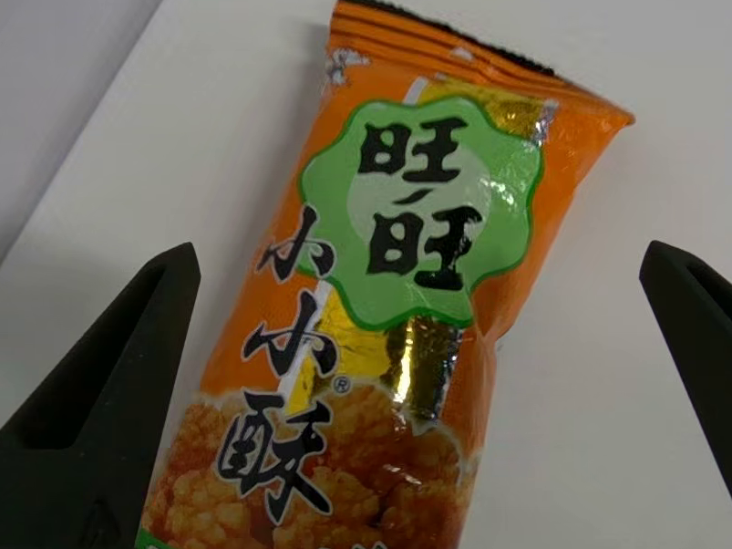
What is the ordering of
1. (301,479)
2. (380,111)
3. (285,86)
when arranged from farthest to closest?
(285,86), (380,111), (301,479)

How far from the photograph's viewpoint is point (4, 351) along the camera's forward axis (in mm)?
209

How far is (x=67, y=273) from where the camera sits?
214mm

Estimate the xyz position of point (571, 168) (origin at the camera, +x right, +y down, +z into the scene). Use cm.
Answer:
(6.0, -3.1, 16.9)

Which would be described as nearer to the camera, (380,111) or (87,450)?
(87,450)

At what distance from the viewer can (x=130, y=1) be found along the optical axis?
23.9 centimetres

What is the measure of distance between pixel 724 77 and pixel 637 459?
5.49 inches

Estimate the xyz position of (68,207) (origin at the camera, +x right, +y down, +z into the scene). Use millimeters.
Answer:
(-110, -25, 221)

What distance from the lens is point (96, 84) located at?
0.769 ft

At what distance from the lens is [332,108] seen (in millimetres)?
179

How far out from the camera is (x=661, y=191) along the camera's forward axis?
200 millimetres

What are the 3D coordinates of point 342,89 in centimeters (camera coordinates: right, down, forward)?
(-0.7, -5.6, 18.1)

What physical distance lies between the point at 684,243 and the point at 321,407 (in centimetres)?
13.5

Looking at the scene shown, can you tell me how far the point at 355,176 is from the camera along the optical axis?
6.46 inches

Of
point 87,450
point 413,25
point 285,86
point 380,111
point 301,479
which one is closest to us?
point 87,450

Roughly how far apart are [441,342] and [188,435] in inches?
2.85

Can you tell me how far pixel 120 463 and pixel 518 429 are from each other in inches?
5.30

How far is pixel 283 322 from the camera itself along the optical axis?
156mm

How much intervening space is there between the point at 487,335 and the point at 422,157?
5.2 centimetres

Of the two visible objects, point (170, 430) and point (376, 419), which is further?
point (170, 430)

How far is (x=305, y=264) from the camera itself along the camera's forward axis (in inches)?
6.26

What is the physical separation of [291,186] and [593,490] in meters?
0.13

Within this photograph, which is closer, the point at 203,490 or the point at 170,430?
the point at 203,490
